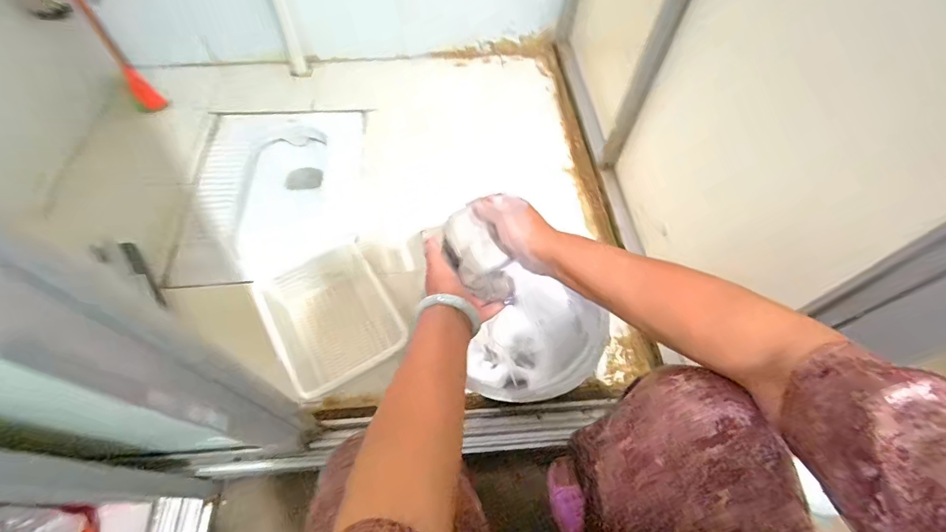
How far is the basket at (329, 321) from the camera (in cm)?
82.9
